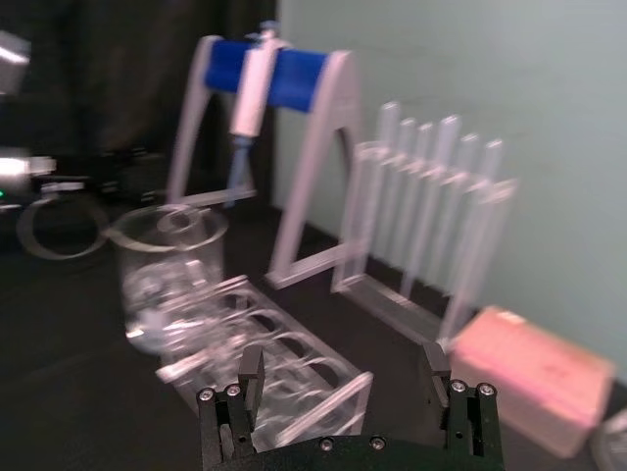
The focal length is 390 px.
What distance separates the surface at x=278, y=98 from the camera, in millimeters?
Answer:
480 mm
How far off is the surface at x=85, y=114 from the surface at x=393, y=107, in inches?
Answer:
28.0 in
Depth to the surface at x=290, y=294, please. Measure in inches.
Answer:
18.9 in
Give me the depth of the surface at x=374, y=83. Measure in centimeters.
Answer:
83.3 cm
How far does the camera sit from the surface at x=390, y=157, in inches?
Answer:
15.9 in
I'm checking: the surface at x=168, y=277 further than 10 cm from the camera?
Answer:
yes
